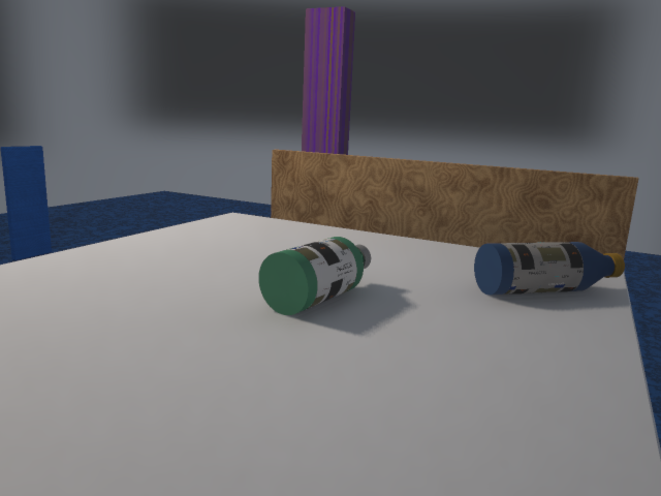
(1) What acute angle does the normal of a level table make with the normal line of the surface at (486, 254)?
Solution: roughly 90°
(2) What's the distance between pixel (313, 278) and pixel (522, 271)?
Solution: roughly 0.242 meters
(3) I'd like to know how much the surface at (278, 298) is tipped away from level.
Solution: roughly 90°
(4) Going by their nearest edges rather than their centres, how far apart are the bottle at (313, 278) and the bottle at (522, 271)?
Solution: roughly 0.126 meters
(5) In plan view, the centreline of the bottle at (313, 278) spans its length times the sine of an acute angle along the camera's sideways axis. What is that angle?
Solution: roughly 34°
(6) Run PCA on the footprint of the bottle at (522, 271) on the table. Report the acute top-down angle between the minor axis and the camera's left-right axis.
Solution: roughly 75°
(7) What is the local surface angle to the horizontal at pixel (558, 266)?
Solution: roughly 71°
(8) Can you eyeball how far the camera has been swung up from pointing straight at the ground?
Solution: roughly 76°
